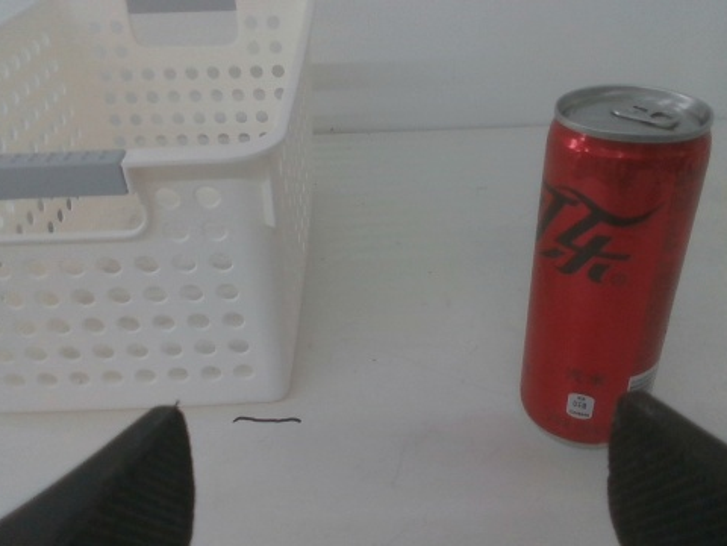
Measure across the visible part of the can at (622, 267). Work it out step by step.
True size ≈ 5.2 cm
Endpoints: (534, 252), (679, 277)
Size in pixels = √((679 − 534)² + (277 − 252)²) = 147 px
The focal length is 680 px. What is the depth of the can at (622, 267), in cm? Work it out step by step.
Distance = focal length × true size ÷ size in pixels = 680 × 5.2 ÷ 147 = 24.1 cm
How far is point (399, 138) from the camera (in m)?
0.590
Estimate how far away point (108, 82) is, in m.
0.473
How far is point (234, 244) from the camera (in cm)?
26.0
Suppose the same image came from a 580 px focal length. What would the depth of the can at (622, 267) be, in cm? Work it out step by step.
Distance = focal length × true size ÷ size in pixels = 580 × 5.2 ÷ 147 = 20.5 cm
